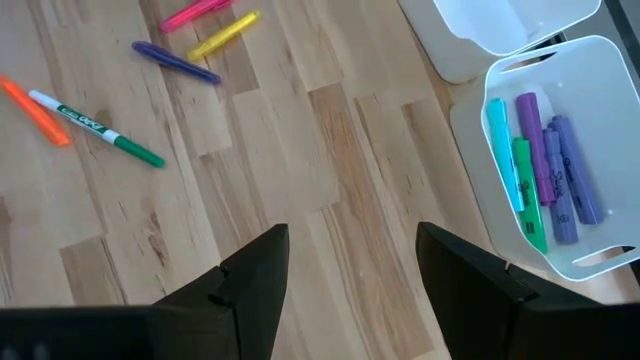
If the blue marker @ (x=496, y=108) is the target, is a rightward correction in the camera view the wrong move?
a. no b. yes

a. no

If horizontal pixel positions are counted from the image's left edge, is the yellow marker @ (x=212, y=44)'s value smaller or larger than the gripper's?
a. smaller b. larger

a. smaller

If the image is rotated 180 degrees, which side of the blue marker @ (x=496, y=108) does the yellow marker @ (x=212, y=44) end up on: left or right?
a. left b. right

b. right

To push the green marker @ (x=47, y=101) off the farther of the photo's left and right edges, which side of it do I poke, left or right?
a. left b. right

a. left

